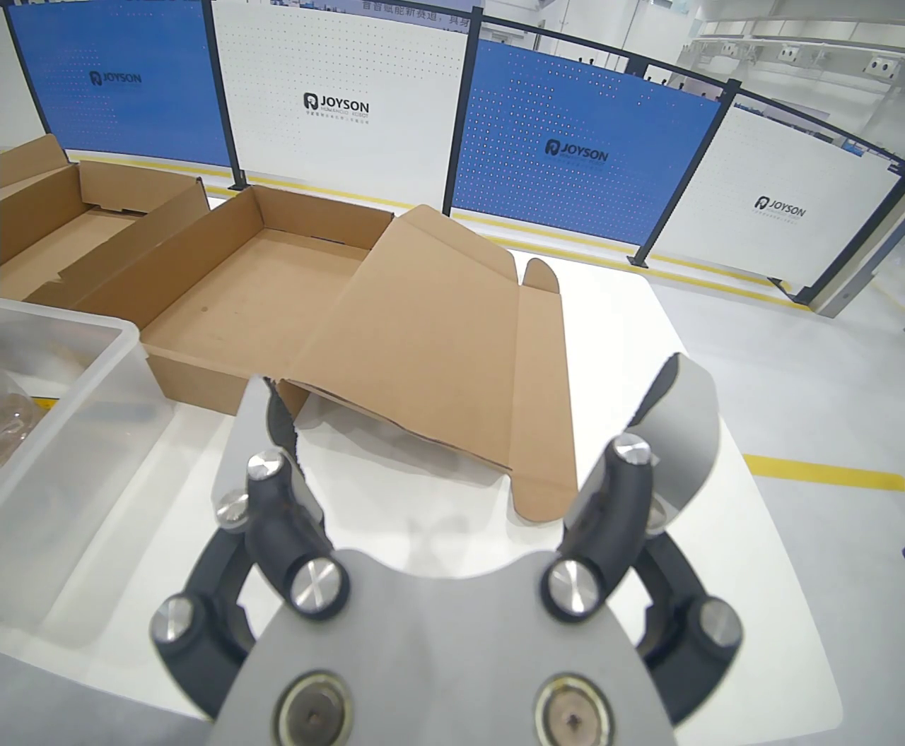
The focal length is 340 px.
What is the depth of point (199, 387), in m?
0.28
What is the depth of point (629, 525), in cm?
6.8
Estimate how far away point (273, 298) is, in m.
0.41
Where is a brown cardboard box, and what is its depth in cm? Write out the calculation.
Pixel: (410, 319)
Edges: (148, 250), (568, 394)
Size in pixels = sqrt((568 - 148)**2 + (394 - 250)**2) = 444 px
Physical size ~ 48.1 cm
Depth = focal length * physical size / size in pixels = 340 * 48.1 / 444 = 36.8 cm
